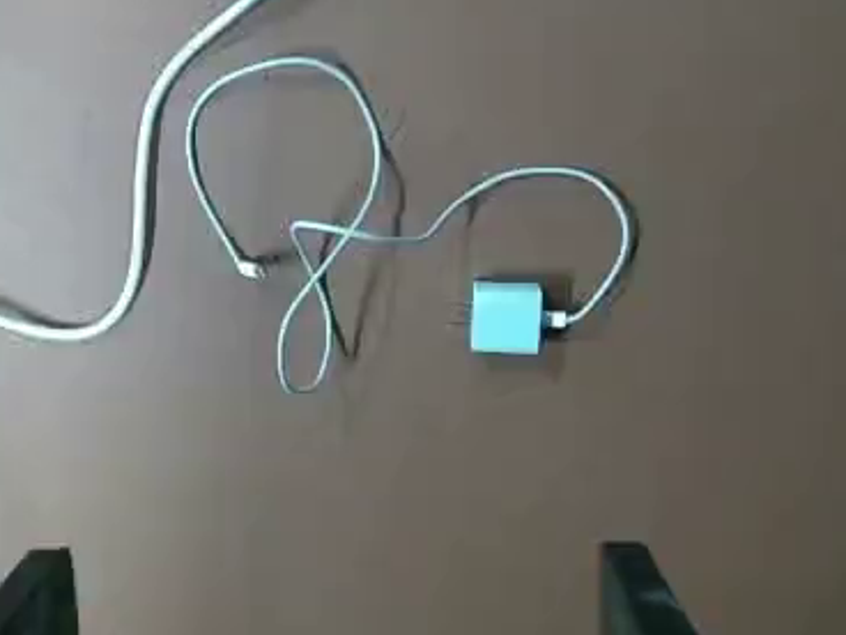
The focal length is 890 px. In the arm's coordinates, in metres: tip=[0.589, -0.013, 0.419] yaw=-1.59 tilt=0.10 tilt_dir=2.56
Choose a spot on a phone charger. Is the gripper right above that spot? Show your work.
Phone charger: pixel (506, 320)
Spot straight below the gripper: (418, 194)
Error right in the image ≈ 0.054 m
Error up in the image ≈ -0.076 m
Image right, in the arm's axes = (cos(yaw), sin(yaw)) = (cos(-1.59), sin(-1.59)) = (-0.019, -1.000)
Image up, in the arm's axes = (-sin(yaw), cos(yaw)) = (1.000, -0.019)
Move = error right * image right + error up * image up = 0.054 * (-0.019, -1.000) + (-0.076) * (1.000, -0.019) = (-0.077, -0.053) m
Target = tip + move = (0.589, -0.013) + (-0.077, -0.053) = (0.512, -0.066) m
Length of the move = sqrt((-0.077)^2 + (-0.053)^2) = 0.093 m
Lined up (within 0.02 m)? 0.093 >= 0.02, so no
